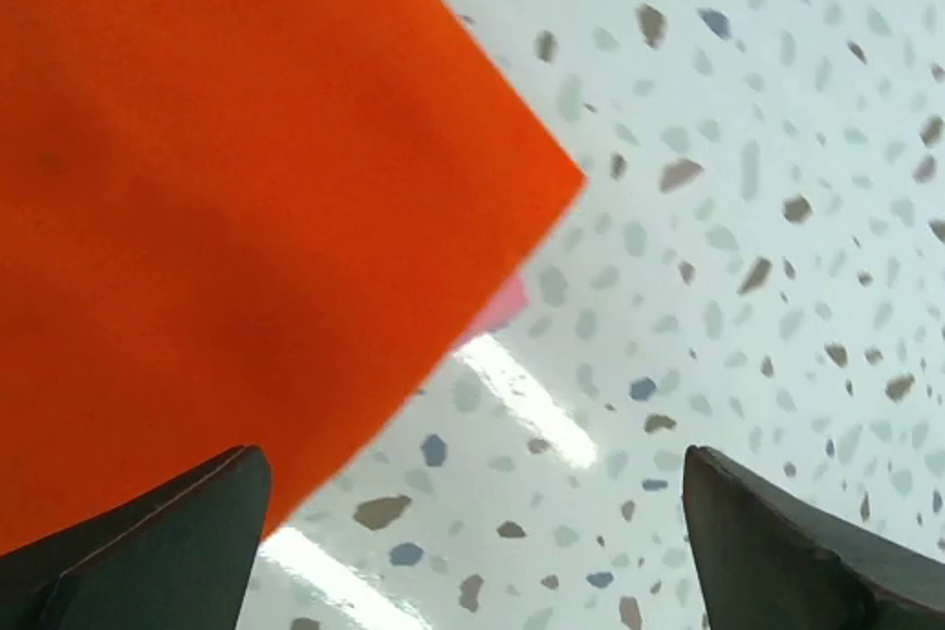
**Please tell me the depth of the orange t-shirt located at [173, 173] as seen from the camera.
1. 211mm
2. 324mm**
1.

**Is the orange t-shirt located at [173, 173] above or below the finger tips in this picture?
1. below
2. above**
2.

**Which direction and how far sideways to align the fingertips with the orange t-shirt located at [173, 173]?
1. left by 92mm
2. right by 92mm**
1.

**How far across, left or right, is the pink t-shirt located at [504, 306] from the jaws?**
right by 6mm

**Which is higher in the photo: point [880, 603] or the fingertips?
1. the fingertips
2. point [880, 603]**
1.

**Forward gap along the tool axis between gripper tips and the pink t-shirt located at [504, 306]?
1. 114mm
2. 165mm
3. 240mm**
1.

